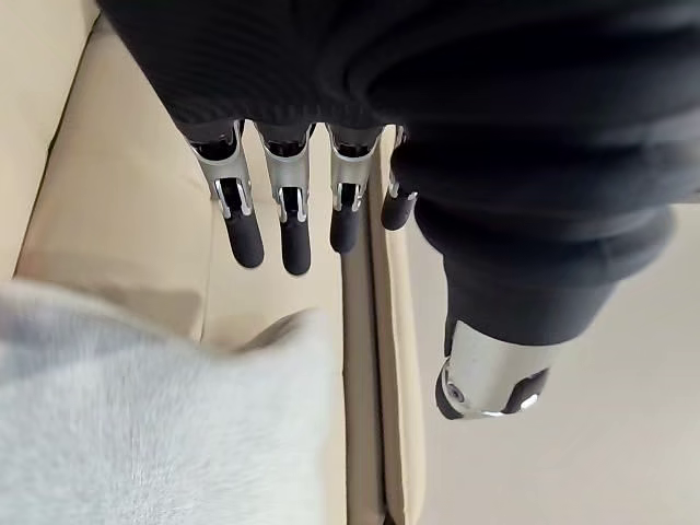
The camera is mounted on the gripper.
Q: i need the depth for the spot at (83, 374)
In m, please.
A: 0.112
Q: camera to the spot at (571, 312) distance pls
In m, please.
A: 0.087
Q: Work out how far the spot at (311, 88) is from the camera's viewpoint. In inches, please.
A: 2.8
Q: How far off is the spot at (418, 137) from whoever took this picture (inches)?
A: 2.7
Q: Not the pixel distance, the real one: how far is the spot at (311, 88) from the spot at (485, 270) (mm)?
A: 56
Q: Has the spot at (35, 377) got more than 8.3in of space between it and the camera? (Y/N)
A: N
